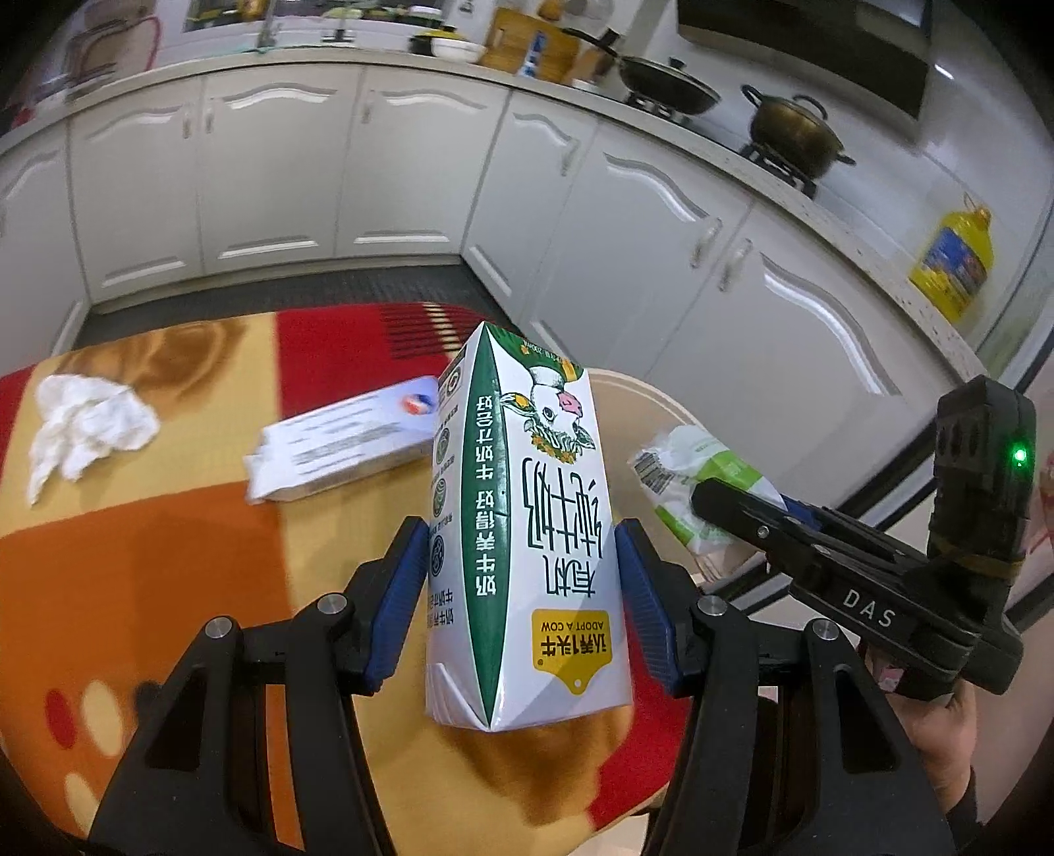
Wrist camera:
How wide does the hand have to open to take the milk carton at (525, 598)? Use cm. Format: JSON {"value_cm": 5.1}
